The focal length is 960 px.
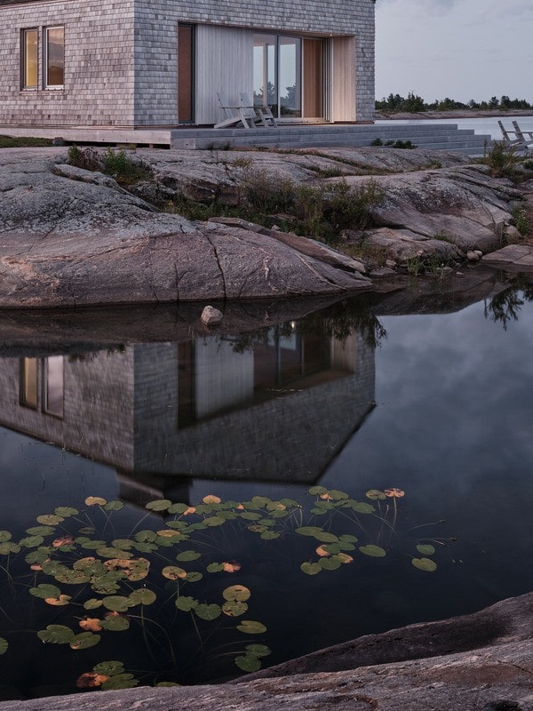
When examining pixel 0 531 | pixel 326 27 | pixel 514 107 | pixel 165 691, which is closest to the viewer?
pixel 165 691

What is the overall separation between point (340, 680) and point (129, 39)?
19441 mm

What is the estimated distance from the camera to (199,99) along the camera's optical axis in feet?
75.4

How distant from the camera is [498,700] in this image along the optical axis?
9.53ft

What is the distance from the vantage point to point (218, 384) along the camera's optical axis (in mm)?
8626

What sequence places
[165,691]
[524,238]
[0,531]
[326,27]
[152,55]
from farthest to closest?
[326,27] → [152,55] → [524,238] → [0,531] → [165,691]

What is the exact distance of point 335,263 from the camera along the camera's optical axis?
525 inches

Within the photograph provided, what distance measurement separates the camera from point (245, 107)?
23.3 meters

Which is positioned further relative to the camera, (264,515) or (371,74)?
(371,74)

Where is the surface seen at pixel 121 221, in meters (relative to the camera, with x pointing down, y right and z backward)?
(-1.74, -1.89, -12.40)

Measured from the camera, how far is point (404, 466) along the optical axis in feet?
21.9

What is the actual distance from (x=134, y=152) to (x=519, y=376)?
28.9 ft

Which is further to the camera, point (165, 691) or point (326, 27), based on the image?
point (326, 27)

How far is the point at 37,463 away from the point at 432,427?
9.85 feet

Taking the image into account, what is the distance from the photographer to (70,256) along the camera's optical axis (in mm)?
11815

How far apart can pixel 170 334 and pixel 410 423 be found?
3586 millimetres

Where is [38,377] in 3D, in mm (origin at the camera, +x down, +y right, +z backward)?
(199, -2067, -8681)

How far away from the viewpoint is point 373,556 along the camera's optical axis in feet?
17.2

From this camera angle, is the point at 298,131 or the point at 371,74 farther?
the point at 371,74

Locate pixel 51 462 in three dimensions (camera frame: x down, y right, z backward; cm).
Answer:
(73, -146, -657)

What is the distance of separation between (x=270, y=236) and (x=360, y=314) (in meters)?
2.16

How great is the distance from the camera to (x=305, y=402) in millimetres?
8181

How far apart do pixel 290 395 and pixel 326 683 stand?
4.93 metres
